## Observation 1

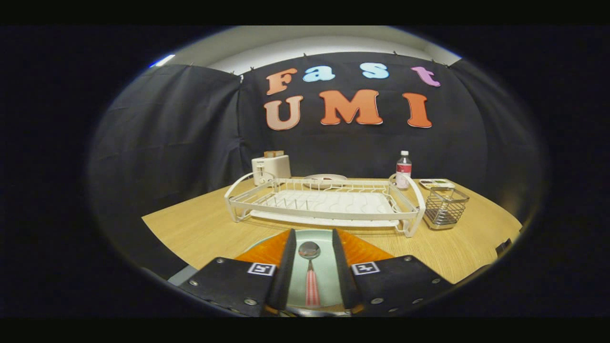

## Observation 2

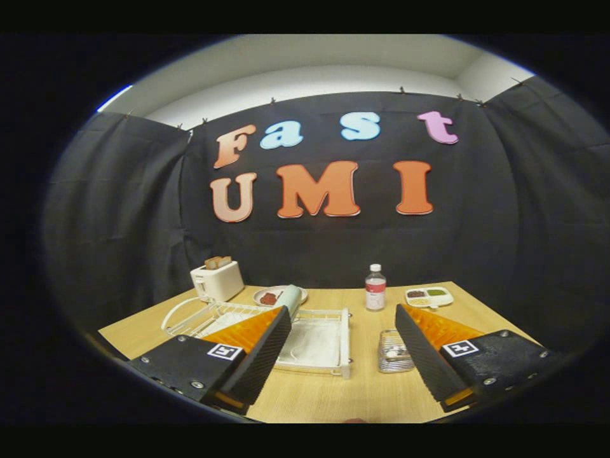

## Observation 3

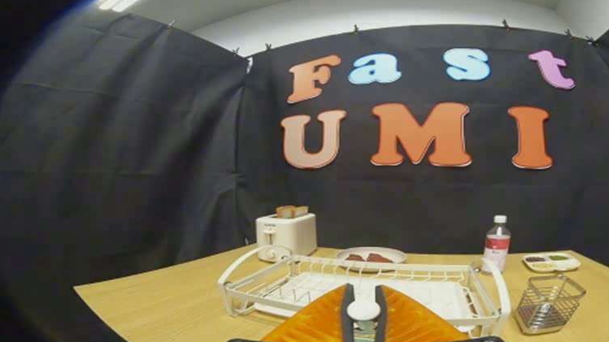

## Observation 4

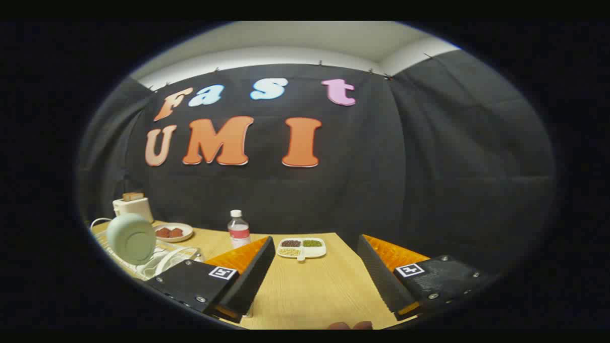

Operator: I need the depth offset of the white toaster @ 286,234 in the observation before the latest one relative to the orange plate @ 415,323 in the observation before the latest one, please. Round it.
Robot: 63 centimeters.
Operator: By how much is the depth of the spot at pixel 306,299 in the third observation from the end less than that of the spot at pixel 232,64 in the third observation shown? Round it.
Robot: 51 centimeters.
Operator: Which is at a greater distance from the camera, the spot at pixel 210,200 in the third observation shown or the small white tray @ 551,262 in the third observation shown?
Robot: The spot at pixel 210,200 in the third observation shown.
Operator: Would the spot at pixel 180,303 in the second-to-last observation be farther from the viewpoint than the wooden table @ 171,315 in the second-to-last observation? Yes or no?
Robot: Yes.
